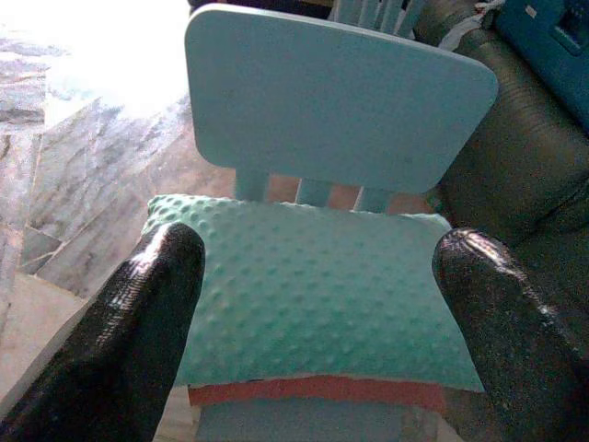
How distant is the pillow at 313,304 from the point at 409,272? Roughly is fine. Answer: 13 centimetres.
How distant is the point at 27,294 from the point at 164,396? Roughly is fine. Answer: 96 centimetres.
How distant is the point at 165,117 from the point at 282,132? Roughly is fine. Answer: 95 centimetres.
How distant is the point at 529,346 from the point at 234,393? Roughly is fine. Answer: 43 centimetres.
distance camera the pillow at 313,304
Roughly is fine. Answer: 41 centimetres.
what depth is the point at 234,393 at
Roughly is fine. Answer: 44 centimetres.
